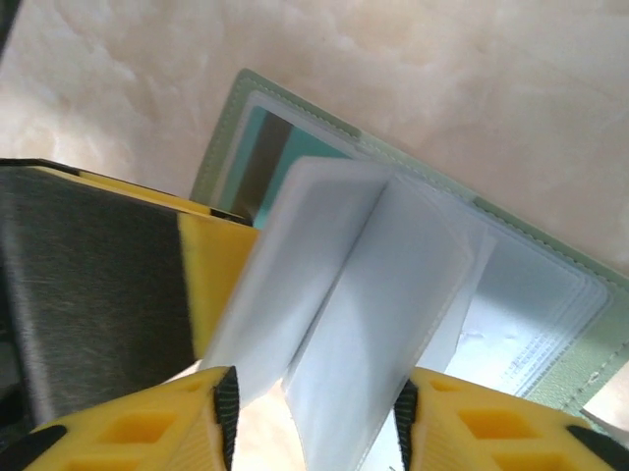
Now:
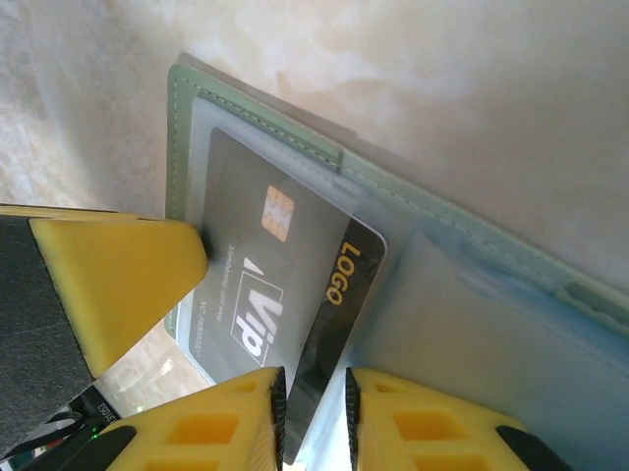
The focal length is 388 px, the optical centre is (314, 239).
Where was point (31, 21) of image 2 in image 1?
[69, 109]
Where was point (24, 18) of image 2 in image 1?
[61, 105]
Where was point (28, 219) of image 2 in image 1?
moved
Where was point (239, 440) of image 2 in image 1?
on the gripper
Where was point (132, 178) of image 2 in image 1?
hidden
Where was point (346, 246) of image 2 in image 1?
moved
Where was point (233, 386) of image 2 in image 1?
on the gripper
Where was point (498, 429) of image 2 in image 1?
on the gripper
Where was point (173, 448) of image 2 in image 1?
on the gripper
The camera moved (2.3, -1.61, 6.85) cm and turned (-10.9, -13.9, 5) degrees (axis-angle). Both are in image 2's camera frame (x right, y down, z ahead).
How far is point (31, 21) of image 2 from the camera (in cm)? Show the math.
Match in image 1: (69, 109)
Lens distortion: small
Without the rotation = (69, 109) rotated by (10.9, 13.9, -5) degrees = (160, 59)
Disparity in x = 160 - 31 = 129 px
Pixels from centre = 160 - 314 = -154 px
Depth = (focal length * move right - pixels from centre * move ahead) / disparity = (388 * 2.3 - (-154) * 6.85) / 129 = (892.4 - (-1054.9)) / 129 = 1947.3 / 129 = 15.1 cm
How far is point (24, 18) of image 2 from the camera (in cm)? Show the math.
Match in image 1: (61, 105)
Lens distortion: small
Without the rotation = (61, 105) rotated by (10.9, 13.9, -5) degrees = (153, 57)
Disparity in x = 153 - 24 = 129 px
Pixels from centre = 153 - 314 = -161 px
Depth = (focal length * move right - pixels from centre * move ahead) / disparity = (388 * 2.3 - (-161) * 6.85) / 129 = (892.4 - (-1102.85)) / 129 = 1995.25 / 129 = 15.5 cm
